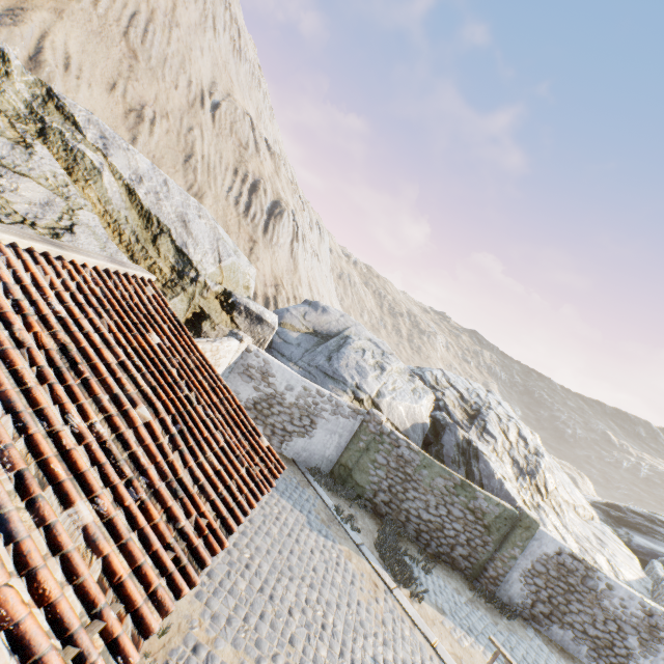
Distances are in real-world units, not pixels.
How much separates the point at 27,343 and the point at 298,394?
9855mm

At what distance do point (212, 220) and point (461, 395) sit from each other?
59.7 feet

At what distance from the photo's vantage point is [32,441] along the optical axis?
103 inches

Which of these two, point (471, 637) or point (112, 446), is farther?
point (471, 637)

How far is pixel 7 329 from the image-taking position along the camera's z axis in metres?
3.10

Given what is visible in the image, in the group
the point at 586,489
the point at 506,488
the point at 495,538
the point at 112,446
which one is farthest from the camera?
the point at 586,489

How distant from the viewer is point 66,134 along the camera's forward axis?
10.4 metres

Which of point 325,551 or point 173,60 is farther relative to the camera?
point 173,60

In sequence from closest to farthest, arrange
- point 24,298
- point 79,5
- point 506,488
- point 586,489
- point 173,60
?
point 24,298 → point 506,488 → point 79,5 → point 173,60 → point 586,489

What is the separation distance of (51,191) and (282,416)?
9767mm

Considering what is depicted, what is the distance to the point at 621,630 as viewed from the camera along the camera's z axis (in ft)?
36.5

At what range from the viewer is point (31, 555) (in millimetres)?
2154

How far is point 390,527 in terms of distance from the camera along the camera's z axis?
1203 centimetres

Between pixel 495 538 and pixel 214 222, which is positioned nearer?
pixel 495 538

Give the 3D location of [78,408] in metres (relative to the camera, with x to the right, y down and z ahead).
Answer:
(-2.43, 0.73, 3.18)

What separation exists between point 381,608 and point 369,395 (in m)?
7.21

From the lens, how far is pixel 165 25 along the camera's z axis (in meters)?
38.2

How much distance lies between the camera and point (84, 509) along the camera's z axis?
8.42 feet

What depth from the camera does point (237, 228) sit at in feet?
111

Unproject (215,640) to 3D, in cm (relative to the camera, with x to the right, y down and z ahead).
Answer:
(-197, 520, 559)

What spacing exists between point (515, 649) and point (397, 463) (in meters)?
5.97

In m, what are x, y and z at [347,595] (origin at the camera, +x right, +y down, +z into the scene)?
(0.37, 6.44, 8.13)

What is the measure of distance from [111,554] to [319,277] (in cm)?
4895
